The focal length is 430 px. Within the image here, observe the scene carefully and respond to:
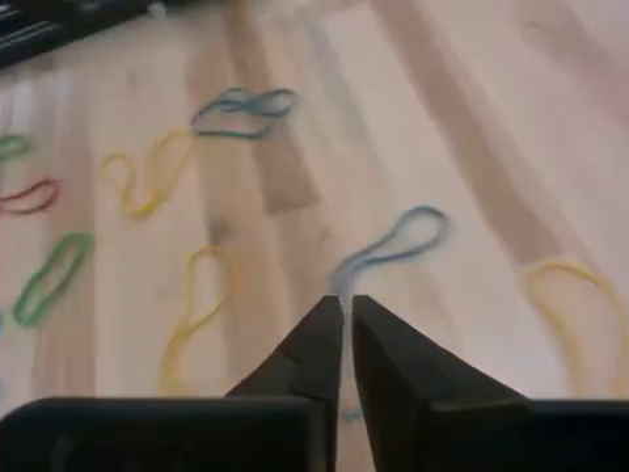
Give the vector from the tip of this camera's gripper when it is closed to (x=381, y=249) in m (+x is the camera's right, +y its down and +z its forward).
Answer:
(0.034, -0.011, 0.157)

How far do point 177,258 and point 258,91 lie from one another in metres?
0.156

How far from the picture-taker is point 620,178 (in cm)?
25.6

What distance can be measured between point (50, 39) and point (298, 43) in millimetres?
274

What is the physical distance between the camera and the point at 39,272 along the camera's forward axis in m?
0.312

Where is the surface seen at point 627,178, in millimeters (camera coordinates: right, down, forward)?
(187, -34, 256)

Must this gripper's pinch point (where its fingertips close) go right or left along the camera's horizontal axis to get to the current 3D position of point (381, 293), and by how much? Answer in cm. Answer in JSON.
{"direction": "right", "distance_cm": 3.2}

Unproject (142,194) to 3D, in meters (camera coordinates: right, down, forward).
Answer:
(-0.134, -0.032, 0.326)

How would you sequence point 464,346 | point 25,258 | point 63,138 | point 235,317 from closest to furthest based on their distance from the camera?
point 464,346 < point 235,317 < point 25,258 < point 63,138

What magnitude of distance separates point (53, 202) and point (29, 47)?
21.5 centimetres

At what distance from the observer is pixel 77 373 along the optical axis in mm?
268

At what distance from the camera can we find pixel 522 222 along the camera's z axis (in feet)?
0.841

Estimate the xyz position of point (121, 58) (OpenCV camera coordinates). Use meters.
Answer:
(-0.189, -0.174, 0.410)

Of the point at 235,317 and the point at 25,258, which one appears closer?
the point at 235,317

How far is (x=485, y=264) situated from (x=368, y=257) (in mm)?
68

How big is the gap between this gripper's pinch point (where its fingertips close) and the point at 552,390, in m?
0.163

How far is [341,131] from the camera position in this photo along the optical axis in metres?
0.315

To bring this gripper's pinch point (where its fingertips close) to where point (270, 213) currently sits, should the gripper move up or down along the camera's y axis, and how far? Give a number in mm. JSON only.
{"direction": "up", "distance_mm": 35}

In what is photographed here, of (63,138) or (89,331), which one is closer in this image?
(89,331)

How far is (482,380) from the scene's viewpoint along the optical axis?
64 mm

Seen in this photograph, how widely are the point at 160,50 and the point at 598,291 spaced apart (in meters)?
0.404

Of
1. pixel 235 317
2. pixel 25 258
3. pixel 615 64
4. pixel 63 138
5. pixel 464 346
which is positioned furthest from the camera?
pixel 63 138

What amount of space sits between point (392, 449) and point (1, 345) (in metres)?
0.319

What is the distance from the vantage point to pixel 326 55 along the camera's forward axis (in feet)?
1.161

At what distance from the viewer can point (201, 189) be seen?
31.6 cm

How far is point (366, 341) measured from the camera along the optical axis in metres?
0.087

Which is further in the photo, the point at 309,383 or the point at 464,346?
the point at 464,346
